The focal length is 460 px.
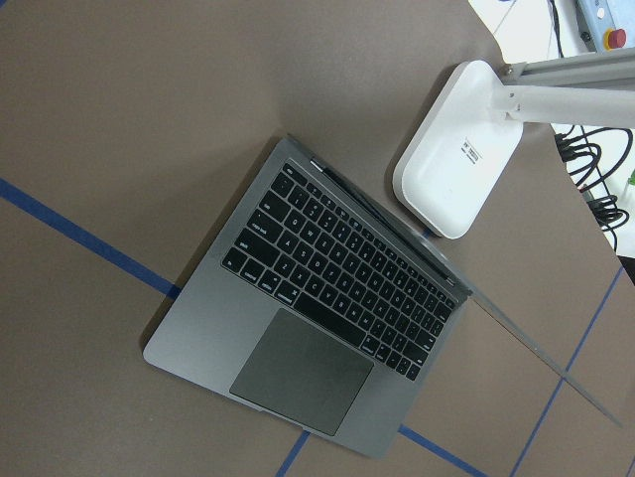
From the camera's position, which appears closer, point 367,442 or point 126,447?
point 126,447

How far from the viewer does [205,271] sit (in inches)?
14.64

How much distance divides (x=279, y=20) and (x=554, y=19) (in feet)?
1.83

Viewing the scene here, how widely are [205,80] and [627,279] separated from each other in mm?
754

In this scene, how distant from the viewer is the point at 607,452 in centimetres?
84.2

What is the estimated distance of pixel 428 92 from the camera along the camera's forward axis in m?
0.47

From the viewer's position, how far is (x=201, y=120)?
0.35 meters

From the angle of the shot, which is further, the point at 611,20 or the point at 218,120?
the point at 611,20

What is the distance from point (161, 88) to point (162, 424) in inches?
10.46

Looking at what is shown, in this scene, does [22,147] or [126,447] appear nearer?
[22,147]

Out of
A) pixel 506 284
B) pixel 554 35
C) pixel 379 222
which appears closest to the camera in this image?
pixel 379 222

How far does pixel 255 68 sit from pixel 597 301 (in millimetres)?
652

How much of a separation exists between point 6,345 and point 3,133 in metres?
0.14

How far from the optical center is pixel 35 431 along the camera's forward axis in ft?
1.08

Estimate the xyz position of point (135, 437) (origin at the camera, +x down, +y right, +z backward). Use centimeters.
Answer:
(15.8, -14.6, -36.9)

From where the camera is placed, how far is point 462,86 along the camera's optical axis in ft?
1.53

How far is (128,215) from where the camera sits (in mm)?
337

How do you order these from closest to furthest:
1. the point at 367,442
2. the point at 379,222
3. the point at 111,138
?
the point at 111,138, the point at 379,222, the point at 367,442

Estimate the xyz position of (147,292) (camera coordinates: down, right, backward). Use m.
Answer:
(0.040, -0.131, -0.354)

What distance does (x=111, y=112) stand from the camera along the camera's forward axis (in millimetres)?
319

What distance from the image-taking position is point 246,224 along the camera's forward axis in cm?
38.4

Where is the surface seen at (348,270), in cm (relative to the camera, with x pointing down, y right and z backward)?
(2.9, 3.0, -44.7)

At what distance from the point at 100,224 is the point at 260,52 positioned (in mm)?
181
